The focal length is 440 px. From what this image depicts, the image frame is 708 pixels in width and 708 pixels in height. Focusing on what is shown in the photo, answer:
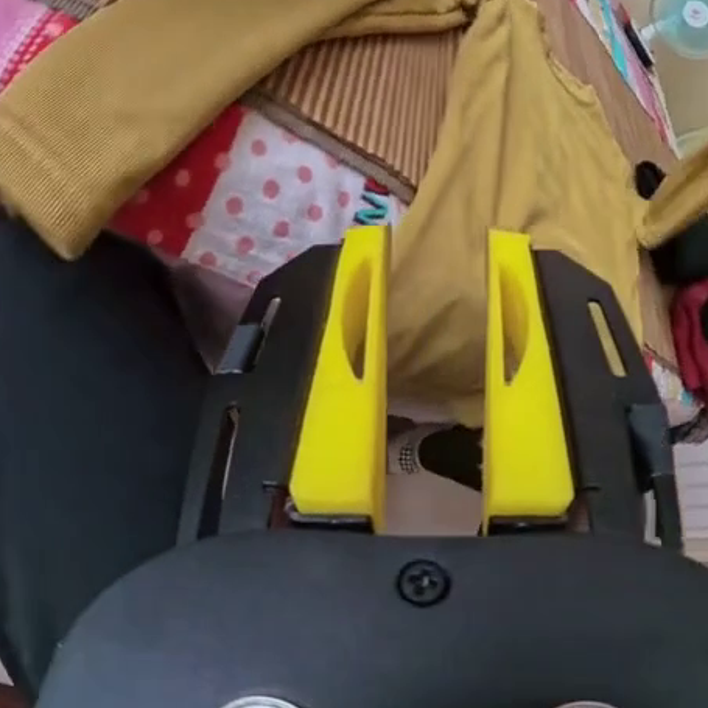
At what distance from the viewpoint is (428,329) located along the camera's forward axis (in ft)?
0.920

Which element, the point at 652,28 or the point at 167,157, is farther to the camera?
the point at 652,28

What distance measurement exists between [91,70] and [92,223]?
6.6cm

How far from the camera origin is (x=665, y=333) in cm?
70.0

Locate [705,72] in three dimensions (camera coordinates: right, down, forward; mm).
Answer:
(1678, -1285, 1347)

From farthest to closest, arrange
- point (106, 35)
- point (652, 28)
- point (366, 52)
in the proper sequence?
point (652, 28)
point (366, 52)
point (106, 35)

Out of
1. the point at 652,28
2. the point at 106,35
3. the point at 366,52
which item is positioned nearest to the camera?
the point at 106,35

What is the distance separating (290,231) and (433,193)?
0.101 meters

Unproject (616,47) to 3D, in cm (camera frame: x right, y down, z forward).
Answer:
(76.1, -88.1, 91.6)

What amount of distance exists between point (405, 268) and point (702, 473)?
2.679 meters

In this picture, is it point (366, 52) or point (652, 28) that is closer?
point (366, 52)

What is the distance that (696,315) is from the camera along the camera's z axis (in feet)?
2.366

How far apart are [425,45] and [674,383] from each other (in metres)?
0.757

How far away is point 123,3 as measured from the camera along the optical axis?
0.508 ft

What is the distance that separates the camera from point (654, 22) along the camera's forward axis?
106.9 centimetres

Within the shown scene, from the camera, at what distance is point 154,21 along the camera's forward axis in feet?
0.538

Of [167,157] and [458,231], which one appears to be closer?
[167,157]

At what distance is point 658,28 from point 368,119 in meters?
1.731

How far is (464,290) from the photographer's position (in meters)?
0.284

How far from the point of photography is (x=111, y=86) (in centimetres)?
15.3

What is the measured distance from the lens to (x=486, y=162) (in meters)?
0.317

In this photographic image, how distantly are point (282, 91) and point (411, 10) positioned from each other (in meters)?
0.178

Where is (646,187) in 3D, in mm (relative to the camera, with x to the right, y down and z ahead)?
(577, -309, 695)
